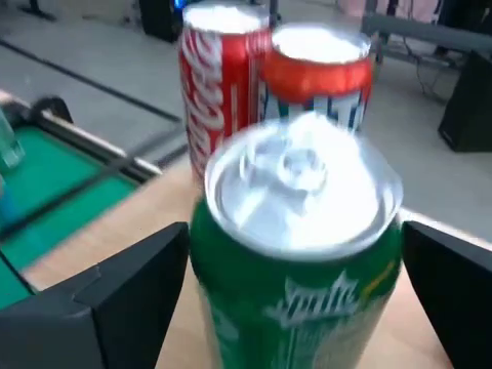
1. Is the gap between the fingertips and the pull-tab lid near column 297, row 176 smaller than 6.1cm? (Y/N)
Y
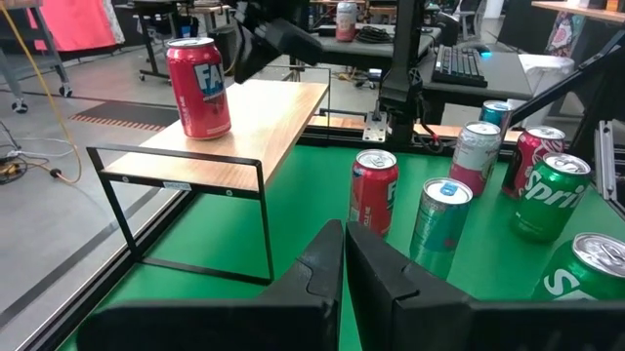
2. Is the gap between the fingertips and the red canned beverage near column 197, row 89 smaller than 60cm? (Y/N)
Y
